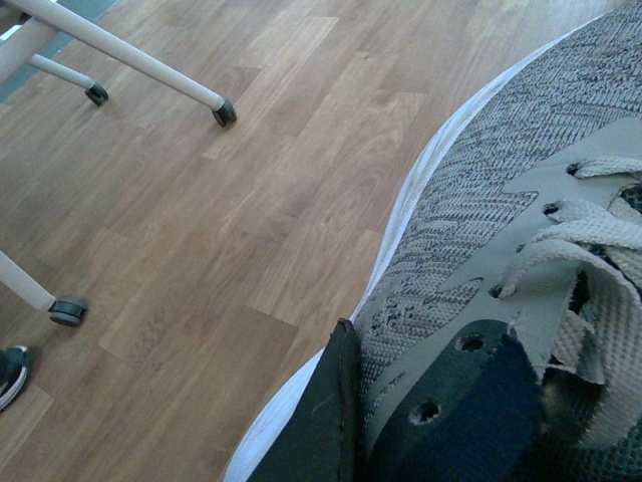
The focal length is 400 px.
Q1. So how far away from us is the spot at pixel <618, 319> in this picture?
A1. 66 millimeters

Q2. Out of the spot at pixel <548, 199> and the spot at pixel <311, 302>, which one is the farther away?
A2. The spot at pixel <311, 302>

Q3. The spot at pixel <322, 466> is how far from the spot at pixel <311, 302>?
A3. 570 millimeters

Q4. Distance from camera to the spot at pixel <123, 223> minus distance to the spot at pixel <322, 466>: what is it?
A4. 823 millimeters

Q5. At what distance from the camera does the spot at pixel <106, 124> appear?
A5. 1132 millimeters

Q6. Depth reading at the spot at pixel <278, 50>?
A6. 1067 millimeters

